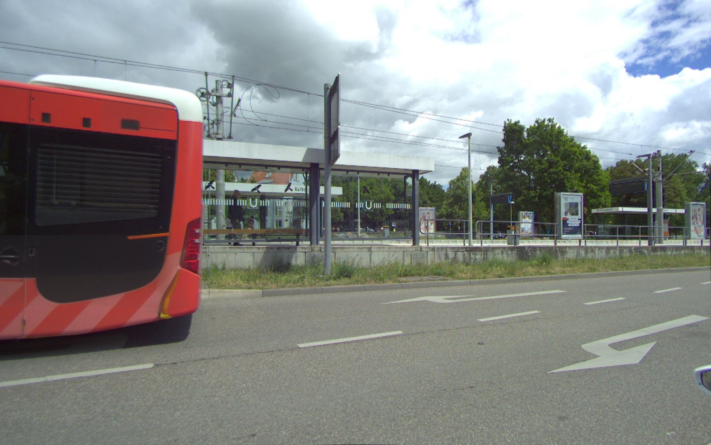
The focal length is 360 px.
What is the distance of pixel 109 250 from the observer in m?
4.03

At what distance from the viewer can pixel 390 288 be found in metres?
8.40

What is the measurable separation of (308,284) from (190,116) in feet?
14.2

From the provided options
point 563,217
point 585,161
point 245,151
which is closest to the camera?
point 245,151

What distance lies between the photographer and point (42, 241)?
381cm

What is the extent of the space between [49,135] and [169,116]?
1155 mm

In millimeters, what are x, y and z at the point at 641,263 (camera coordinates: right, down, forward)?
(10565, 1373, 13597)

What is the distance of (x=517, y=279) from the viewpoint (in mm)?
9986

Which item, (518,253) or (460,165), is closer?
(518,253)

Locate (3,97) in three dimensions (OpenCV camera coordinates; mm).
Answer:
(-3551, -1230, 3653)

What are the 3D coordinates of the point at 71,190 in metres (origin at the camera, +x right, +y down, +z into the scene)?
(-3.04, -0.36, 3.87)

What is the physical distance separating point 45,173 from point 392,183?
212 feet

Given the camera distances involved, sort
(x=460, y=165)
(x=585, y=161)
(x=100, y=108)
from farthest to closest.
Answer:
(x=460, y=165) → (x=585, y=161) → (x=100, y=108)

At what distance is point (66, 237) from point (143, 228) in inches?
29.1

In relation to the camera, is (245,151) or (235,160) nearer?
(245,151)

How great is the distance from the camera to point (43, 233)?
12.5ft

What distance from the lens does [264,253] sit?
10.3m

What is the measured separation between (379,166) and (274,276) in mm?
5265

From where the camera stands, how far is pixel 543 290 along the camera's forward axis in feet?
27.9

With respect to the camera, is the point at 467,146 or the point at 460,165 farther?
the point at 460,165

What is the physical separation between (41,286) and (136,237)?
3.22 feet

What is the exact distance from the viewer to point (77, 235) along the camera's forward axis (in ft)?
12.8

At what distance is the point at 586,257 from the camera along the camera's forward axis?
1397 cm
